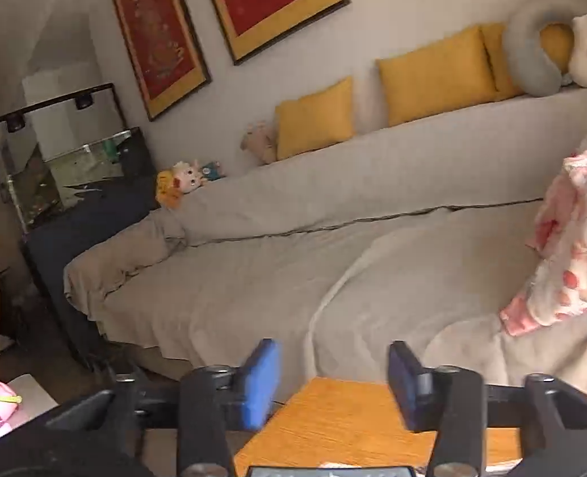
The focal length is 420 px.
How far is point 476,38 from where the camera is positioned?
1147mm

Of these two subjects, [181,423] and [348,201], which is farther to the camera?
[348,201]

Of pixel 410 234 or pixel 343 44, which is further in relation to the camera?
pixel 343 44

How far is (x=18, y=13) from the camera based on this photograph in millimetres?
2377

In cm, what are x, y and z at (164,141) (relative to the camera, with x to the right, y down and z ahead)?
(-81.8, -61.2, 255.1)

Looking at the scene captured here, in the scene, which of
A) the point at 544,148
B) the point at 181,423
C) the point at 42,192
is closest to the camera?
the point at 181,423

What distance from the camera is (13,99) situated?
11.948 feet

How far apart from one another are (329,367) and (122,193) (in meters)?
2.05

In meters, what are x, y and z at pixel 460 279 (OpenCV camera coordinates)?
(0.321, 0.077, 0.774)

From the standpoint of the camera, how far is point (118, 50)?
8.467 ft

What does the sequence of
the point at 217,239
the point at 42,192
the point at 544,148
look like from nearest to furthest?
the point at 544,148, the point at 217,239, the point at 42,192

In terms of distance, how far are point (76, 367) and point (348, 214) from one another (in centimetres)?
193.1

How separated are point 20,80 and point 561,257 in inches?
176.44

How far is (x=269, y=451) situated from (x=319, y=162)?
1.29 m

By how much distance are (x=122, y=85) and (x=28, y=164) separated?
84.5cm

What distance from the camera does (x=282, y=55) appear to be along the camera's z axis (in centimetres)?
173.7

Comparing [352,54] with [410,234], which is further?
[352,54]

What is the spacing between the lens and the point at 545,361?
0.53 m

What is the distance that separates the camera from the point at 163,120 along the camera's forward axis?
98.11 inches

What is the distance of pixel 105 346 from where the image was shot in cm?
212.1

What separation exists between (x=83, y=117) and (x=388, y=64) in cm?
223.9

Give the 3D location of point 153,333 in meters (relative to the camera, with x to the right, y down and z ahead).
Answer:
(-0.534, 0.352, 1.525)

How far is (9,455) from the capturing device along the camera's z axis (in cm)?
5.2
